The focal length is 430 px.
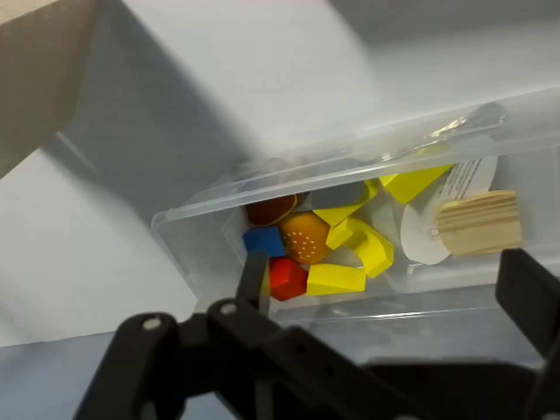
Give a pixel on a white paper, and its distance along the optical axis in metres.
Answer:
(423, 240), 0.409 metres

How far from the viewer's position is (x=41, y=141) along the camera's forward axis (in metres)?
0.36

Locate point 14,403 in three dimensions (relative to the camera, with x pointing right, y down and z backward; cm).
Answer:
(-35.0, 25.7, -59.0)

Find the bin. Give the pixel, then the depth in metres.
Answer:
(186, 242), 0.357 metres

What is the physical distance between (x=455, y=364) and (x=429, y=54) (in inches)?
11.13

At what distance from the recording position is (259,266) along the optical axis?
0.14 metres

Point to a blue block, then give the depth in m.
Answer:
[264, 241], 0.406 m

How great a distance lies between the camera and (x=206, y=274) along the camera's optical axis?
0.38 m

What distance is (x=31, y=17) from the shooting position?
0.27 metres

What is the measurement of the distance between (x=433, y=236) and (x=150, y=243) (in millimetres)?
322

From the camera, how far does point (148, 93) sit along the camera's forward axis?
0.39 m

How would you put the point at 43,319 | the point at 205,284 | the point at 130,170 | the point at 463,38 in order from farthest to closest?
1. the point at 43,319
2. the point at 130,170
3. the point at 205,284
4. the point at 463,38

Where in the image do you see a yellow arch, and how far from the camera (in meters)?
(373, 250), 0.400 meters

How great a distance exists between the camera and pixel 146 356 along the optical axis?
97 millimetres

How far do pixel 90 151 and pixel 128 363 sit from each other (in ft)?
1.29

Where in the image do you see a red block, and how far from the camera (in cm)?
[287, 279], 40.8 cm

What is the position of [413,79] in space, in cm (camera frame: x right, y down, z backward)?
(10.5, -10.3, -33.2)

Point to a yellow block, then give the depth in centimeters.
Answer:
(336, 279), 41.6 centimeters

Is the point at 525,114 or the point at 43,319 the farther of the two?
the point at 43,319

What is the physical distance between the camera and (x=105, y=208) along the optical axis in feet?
1.62

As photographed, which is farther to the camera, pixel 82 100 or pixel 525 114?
pixel 82 100

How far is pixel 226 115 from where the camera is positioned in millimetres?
389

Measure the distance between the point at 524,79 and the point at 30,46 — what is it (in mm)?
342
